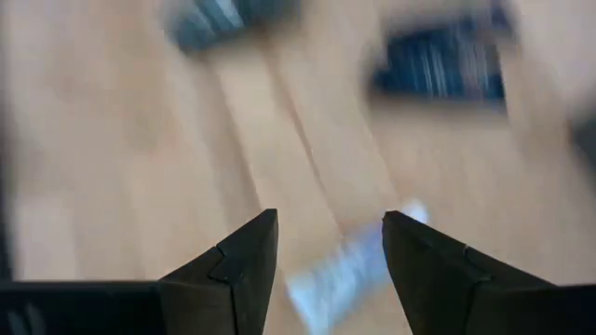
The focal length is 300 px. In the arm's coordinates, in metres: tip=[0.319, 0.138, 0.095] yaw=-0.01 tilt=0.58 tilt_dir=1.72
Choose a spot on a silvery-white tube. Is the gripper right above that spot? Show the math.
Silvery-white tube: at (349, 265)
Where the gripper would land: (330, 226)
Error right in the image ≈ 0.012 m
Error up in the image ≈ -0.025 m
Image right, in the arm's axes = (cos(yaw), sin(yaw)) = (cos(-0.01), sin(-0.01)) = (1.000, -0.010)
Image up, in the arm's axes = (-sin(yaw), cos(yaw)) = (0.010, 1.000)
Move = error right × image right + error up × image up = 0.012 × (1.000, -0.010) + (-0.025) × (0.010, 1.000) = (0.012, -0.025) m
New position = tip + move = (0.319, 0.138) + (0.012, -0.025) = (0.331, 0.113) m
Distance to move = √(0.012² + (-0.025)²) = 0.028 m
Lined up (within 0.02 m)? 0.028 ≥ 0.02, so no
